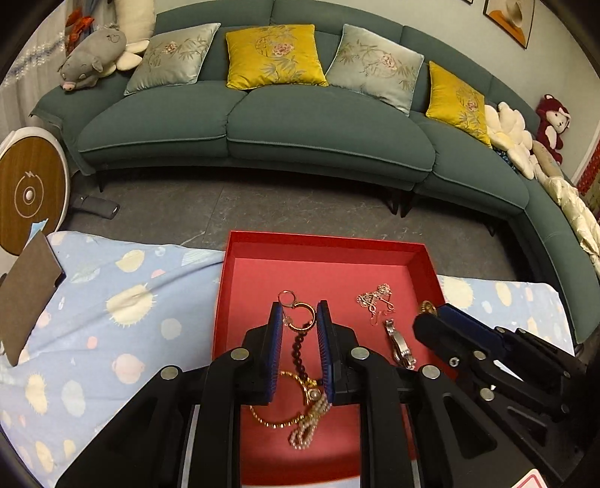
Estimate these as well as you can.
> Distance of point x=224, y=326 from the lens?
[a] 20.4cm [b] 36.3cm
a
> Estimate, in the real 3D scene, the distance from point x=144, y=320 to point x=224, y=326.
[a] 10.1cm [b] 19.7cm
a
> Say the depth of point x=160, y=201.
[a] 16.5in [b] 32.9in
b
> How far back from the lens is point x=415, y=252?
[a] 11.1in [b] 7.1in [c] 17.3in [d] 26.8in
a
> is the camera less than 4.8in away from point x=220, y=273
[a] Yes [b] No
b
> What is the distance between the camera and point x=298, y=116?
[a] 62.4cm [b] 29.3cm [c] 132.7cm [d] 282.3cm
a
